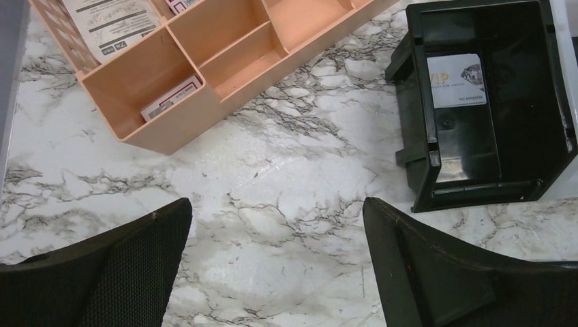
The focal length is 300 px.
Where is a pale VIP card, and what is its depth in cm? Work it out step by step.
Location: (456, 76)
Edges: (454, 55), (459, 105)
Apparent size = √((459 − 454)² + (105 − 55)²) = 50 px
Actual size ≈ 5.6 cm
Distance from the camera = focal length × actual size / apparent size = 300 × 5.6 / 50 = 33.6 cm
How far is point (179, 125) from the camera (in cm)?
26.6
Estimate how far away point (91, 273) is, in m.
0.07
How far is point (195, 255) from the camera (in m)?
0.31
